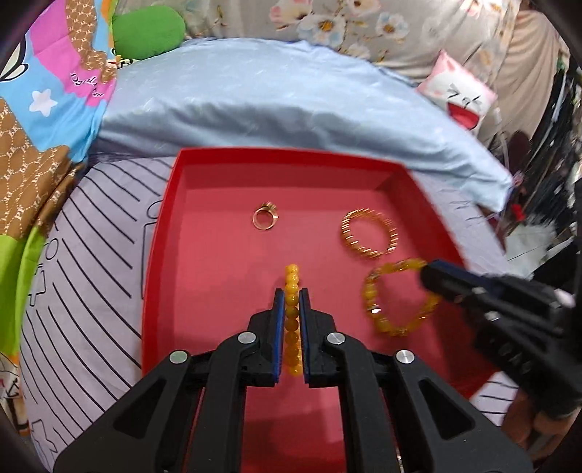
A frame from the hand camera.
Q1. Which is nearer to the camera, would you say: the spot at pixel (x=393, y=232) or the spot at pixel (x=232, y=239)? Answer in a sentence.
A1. Of the two, the spot at pixel (x=393, y=232) and the spot at pixel (x=232, y=239), the one nearest the camera is the spot at pixel (x=232, y=239).

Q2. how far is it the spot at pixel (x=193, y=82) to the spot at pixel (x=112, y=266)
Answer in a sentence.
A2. The straight-line distance between the spot at pixel (x=193, y=82) and the spot at pixel (x=112, y=266) is 34.9 centimeters.

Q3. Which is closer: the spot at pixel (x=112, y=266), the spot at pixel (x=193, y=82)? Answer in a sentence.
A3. Of the two, the spot at pixel (x=112, y=266) and the spot at pixel (x=193, y=82), the one nearest the camera is the spot at pixel (x=112, y=266).

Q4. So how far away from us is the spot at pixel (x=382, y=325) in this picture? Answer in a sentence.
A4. The scene depth at the spot at pixel (x=382, y=325) is 15.7 centimeters.

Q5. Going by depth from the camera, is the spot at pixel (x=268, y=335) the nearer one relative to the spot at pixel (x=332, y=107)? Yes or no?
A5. Yes.

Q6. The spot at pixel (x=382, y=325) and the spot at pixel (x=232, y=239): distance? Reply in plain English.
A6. Straight-line distance, the spot at pixel (x=382, y=325) to the spot at pixel (x=232, y=239): 14.2 centimeters.

